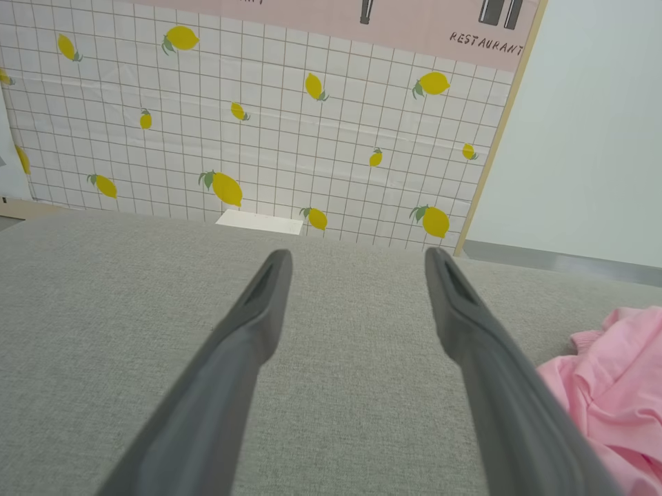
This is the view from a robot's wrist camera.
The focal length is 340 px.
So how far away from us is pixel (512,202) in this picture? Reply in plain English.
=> That's 40.4 inches.
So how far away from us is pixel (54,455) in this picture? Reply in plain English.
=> That's 7.2 inches.
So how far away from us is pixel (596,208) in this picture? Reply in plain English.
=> That's 40.1 inches.
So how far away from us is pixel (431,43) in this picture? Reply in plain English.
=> That's 28.4 inches.
